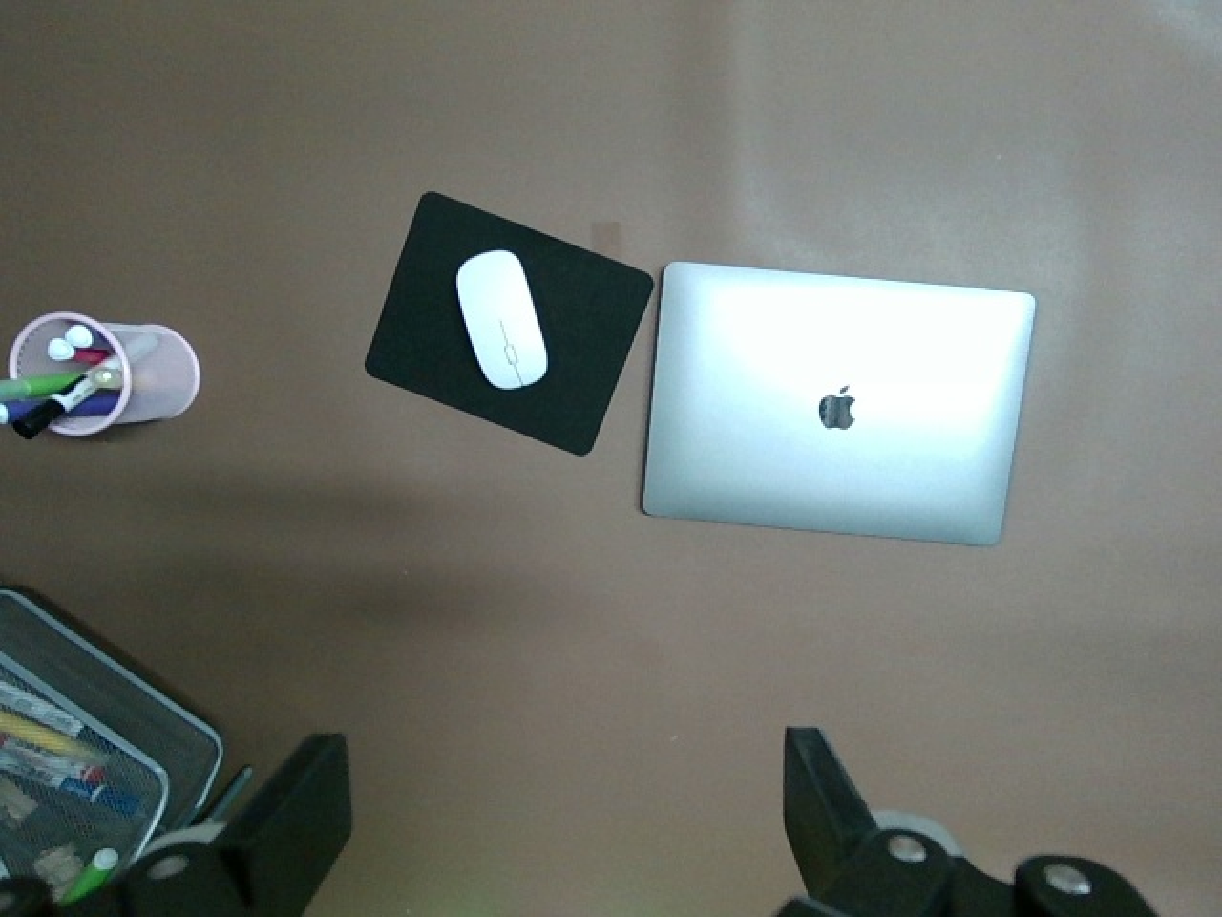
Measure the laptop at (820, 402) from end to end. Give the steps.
Physical span: about 30.1 cm
Endpoints: (654, 387), (1017, 420)
Span in pixels = sqrt((1017 - 654)^2 + (420 - 387)^2) = 364 px
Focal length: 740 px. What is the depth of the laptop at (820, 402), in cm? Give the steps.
Distance from the camera = focal length * physical span / span in pixels = 740 * 30.1 / 364 = 61.2 cm
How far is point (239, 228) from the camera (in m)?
0.621
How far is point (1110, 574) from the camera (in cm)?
62.7
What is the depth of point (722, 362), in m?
0.611
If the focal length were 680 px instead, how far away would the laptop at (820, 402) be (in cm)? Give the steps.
Distance from the camera = focal length * physical span / span in pixels = 680 * 30.1 / 364 = 56.2 cm
